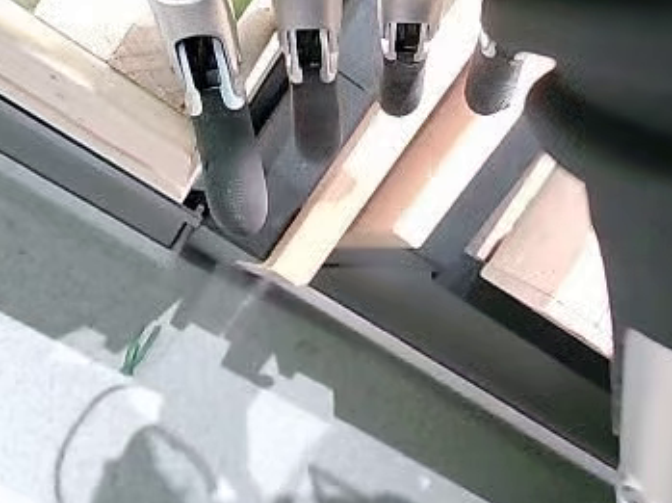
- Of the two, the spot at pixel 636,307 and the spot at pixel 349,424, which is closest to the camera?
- Of the spot at pixel 349,424 and the spot at pixel 636,307, the one nearer the lens is the spot at pixel 636,307.
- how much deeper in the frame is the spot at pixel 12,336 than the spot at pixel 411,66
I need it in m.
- The distance from the camera to the spot at pixel 12,336 exceeds that to the spot at pixel 411,66 by 0.406 meters.
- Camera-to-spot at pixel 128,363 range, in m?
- From the viewpoint of this photo, the spot at pixel 128,363 is 0.591 meters away.
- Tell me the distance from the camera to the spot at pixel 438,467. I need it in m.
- From the viewpoint of this photo, the spot at pixel 438,467 is 0.683 meters away.
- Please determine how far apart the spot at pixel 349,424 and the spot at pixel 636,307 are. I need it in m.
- From the spot at pixel 349,424 to the spot at pixel 636,307 it is 0.622 meters.
